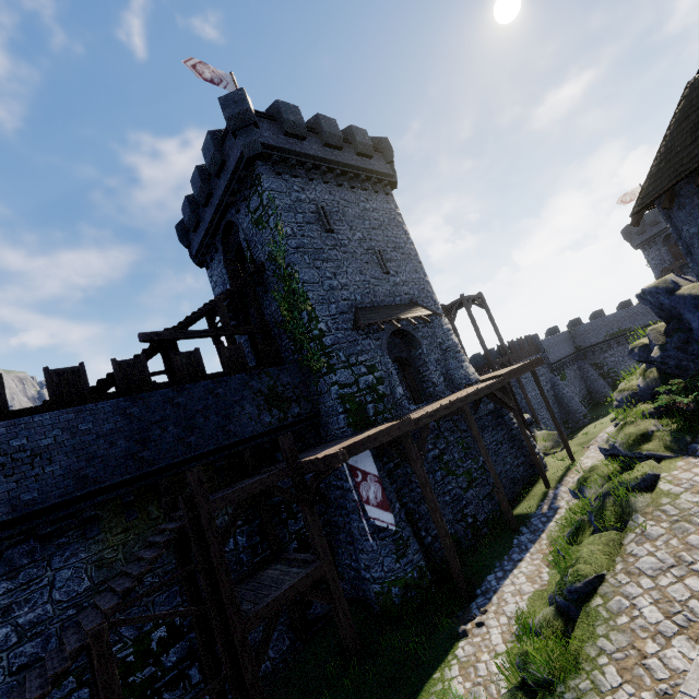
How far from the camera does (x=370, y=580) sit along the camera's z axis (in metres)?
12.5

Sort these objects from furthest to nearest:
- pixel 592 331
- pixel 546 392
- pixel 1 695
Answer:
pixel 592 331
pixel 546 392
pixel 1 695

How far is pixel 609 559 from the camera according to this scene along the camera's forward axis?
318 inches

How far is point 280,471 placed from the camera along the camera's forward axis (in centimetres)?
1097

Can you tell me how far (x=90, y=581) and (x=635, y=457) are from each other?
673 inches

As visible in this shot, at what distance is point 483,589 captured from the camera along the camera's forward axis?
454 inches

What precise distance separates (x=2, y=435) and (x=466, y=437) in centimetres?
1787

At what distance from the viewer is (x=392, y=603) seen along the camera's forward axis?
39.4 ft

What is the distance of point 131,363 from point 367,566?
11432 millimetres

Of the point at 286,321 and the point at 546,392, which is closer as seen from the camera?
the point at 286,321

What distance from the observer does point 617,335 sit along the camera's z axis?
40312 millimetres

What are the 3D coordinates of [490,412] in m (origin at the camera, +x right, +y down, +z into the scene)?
(8.07, 3.58, 19.94)

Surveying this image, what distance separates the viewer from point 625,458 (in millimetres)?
12320

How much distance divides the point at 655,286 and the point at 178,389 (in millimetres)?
19745

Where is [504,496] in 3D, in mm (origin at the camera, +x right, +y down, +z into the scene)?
(6446, 6127, 14578)

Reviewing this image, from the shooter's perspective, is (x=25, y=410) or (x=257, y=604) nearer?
(x=257, y=604)

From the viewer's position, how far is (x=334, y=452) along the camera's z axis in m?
9.84

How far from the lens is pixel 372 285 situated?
61.5ft

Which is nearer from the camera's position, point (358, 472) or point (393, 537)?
point (358, 472)

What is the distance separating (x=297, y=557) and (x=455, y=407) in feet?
27.0

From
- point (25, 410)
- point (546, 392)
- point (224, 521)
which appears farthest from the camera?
point (546, 392)

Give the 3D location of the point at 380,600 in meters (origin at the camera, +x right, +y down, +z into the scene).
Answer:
(1.09, 8.75, 12.20)

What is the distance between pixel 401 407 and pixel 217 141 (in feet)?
54.6
